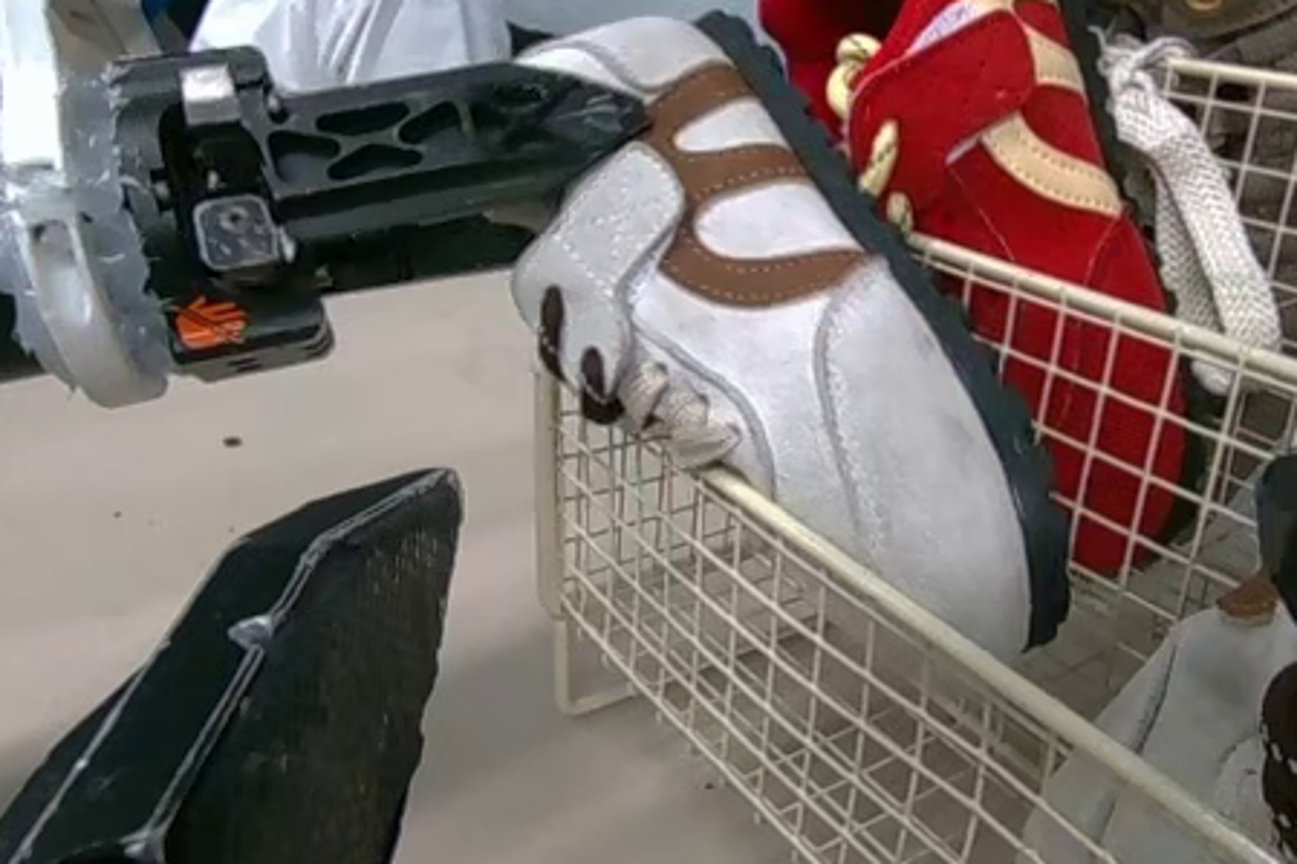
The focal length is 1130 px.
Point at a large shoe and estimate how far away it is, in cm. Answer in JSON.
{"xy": [717, 287], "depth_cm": 21.5}
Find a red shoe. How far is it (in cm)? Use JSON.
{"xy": [922, 27], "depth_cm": 23.9}
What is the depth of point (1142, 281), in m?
0.240
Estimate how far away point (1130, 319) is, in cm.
21.7
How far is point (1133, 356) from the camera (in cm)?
22.5
